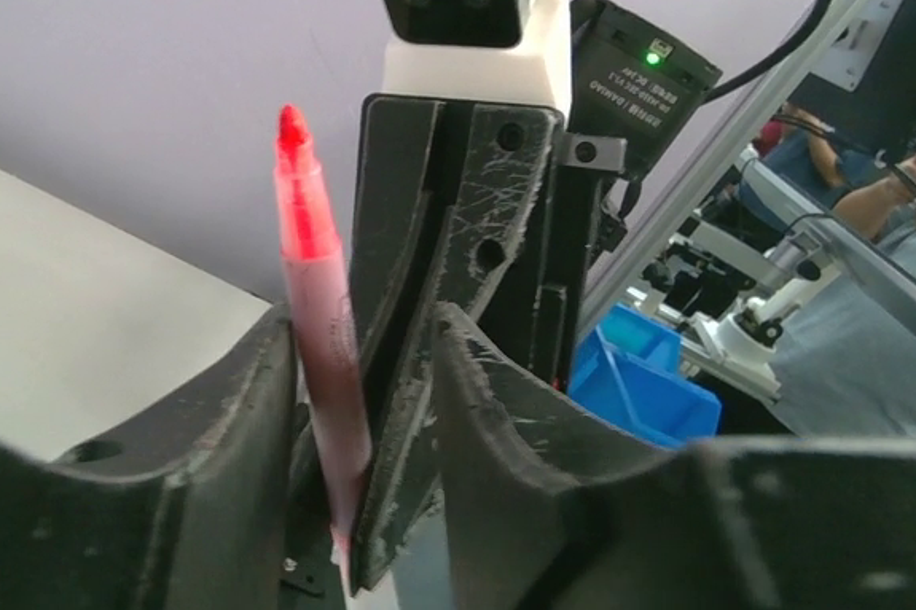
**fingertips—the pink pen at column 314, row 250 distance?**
It's 0.036 meters.

